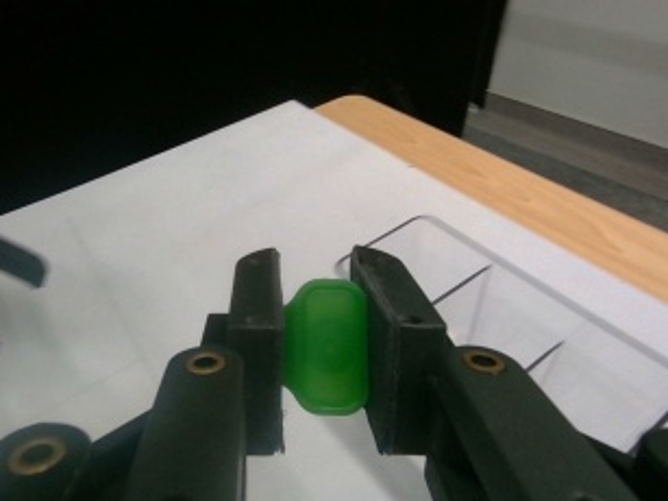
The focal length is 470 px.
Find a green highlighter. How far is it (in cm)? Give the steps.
Location: (327, 308)
Edge pixels: (325, 279), (325, 414)
Size in the image = 414 − 279 = 135 px
Real size ≈ 2.5 cm
Depth = focal length × real size ÷ size in the image = 470 × 2.5 ÷ 135 = 8.7 cm
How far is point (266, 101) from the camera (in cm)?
101.8
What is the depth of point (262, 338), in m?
0.078
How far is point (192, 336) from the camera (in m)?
0.329
